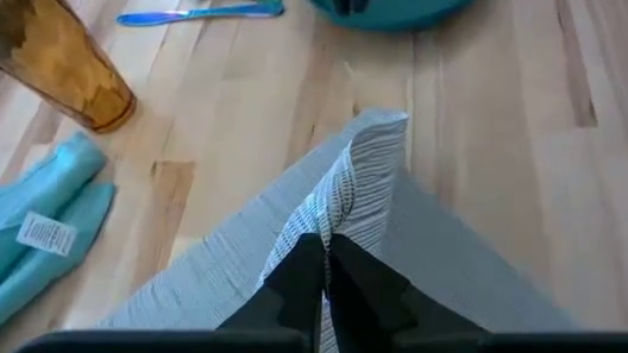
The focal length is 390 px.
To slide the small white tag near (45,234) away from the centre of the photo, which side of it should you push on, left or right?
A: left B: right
B
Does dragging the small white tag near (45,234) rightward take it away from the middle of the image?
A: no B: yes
A
